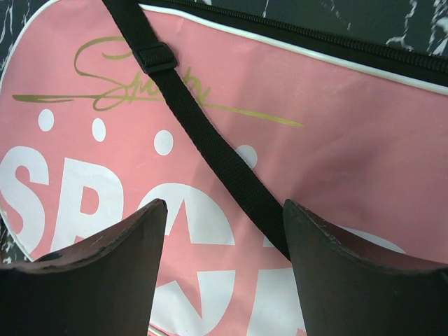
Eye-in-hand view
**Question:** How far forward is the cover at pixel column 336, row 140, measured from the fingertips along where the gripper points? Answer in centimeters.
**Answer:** 2.3 cm

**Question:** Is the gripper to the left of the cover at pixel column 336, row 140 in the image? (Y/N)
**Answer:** Y

